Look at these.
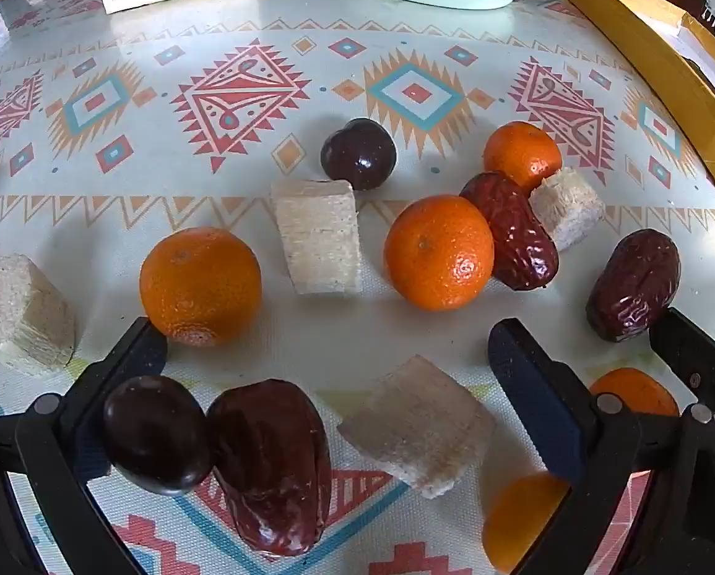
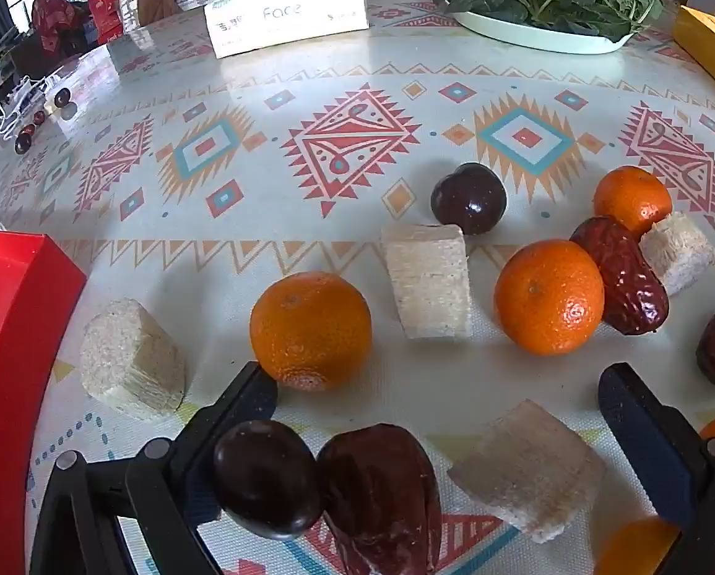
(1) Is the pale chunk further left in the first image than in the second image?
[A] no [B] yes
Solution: B
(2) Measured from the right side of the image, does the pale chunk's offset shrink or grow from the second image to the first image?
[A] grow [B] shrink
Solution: A
